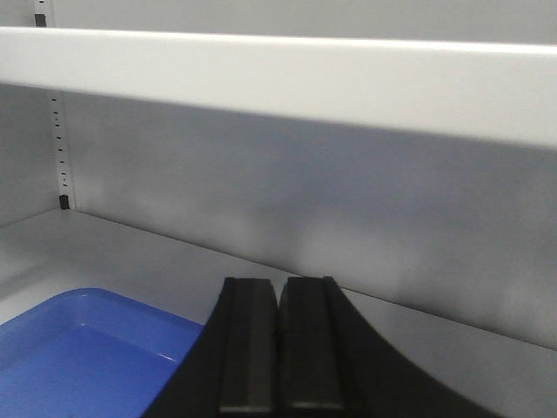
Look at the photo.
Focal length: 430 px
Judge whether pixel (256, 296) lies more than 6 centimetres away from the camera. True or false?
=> True.
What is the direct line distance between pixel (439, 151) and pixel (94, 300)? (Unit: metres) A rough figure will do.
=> 0.38 metres.
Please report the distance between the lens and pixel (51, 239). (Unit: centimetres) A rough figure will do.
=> 62 centimetres.
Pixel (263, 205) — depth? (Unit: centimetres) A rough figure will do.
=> 56 centimetres.
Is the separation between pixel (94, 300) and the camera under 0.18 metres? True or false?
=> False.
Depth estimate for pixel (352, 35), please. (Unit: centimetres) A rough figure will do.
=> 45 centimetres.
